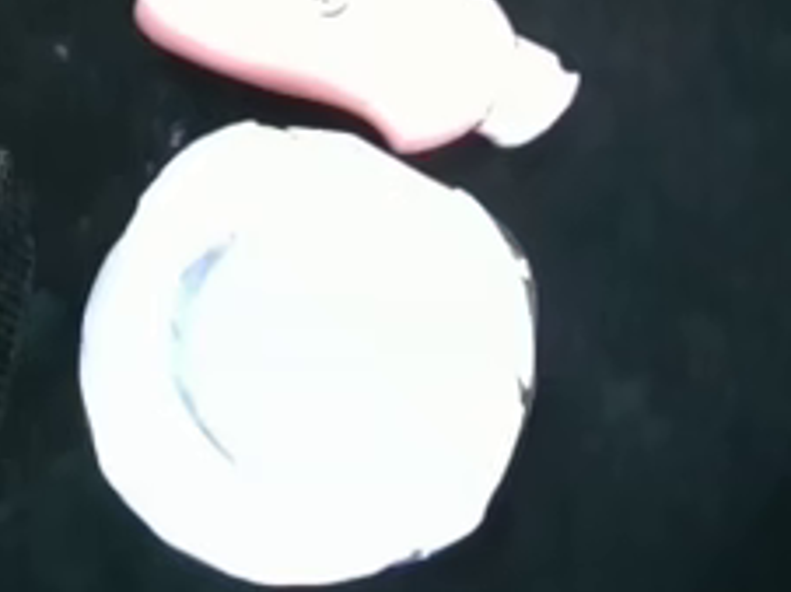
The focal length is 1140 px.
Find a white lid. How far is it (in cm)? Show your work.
Position in the image: (533, 96)
Edges: (513, 144), (551, 53)
Span in the image = √((551 − 513)² + (144 − 53)²) = 99 px
Actual span ≈ 2.7 cm
Depth = focal length × actual span ÷ span in the image = 1140 × 2.7 ÷ 99 = 31.1 cm
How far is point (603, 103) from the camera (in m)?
0.333
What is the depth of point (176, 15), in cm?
27.6
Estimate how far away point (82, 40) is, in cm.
29.0
